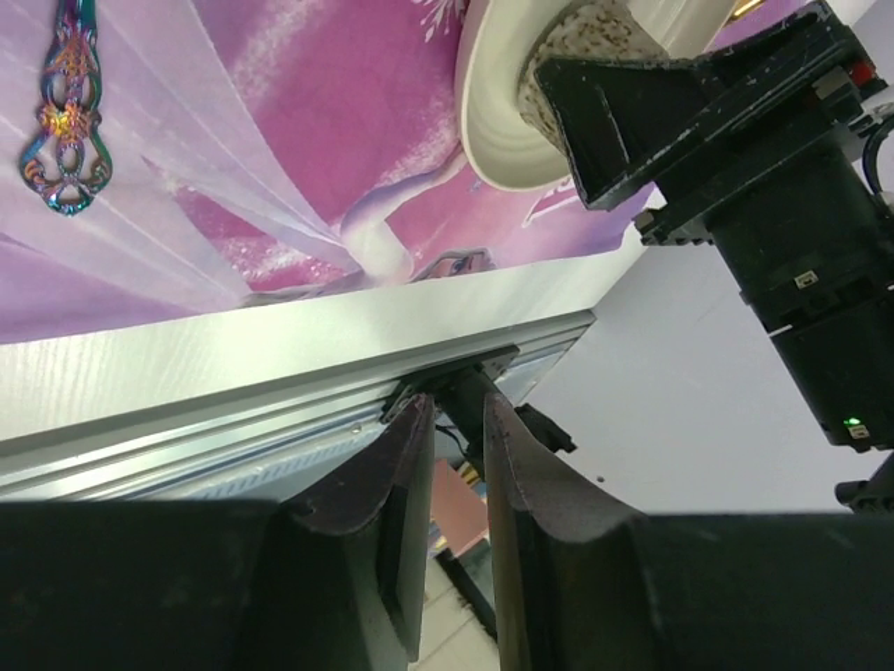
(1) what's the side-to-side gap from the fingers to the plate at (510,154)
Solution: The off-center distance of the plate at (510,154) from the gripper centerline is 1.1 inches to the right.
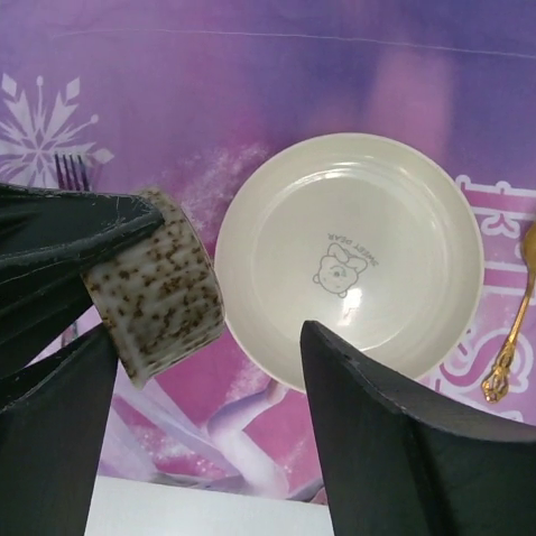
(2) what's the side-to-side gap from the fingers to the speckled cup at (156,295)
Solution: The off-center distance of the speckled cup at (156,295) from the gripper centerline is 0.6 inches to the left.
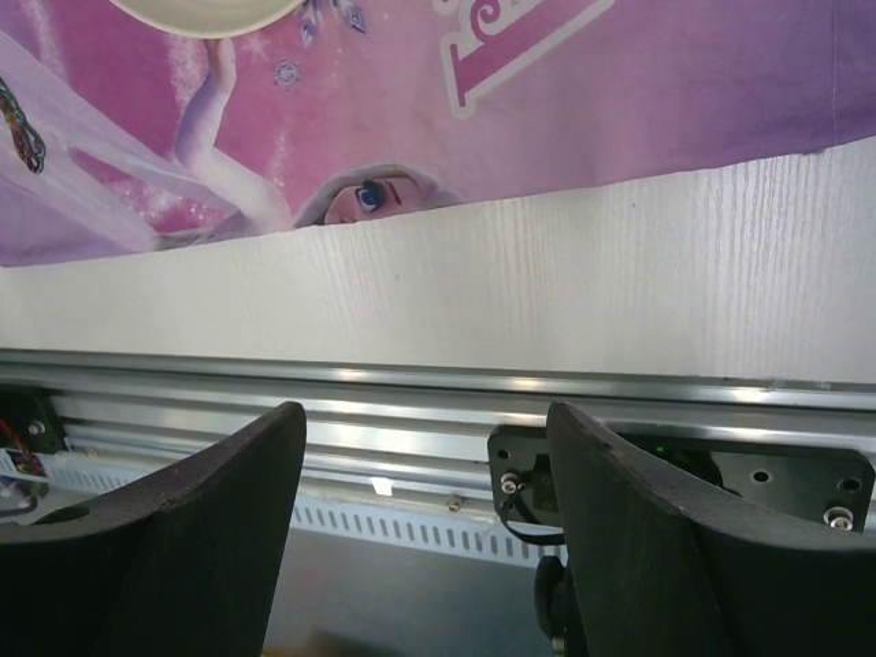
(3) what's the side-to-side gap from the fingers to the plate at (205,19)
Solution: The off-center distance of the plate at (205,19) from the gripper centerline is 4.3 inches to the left.
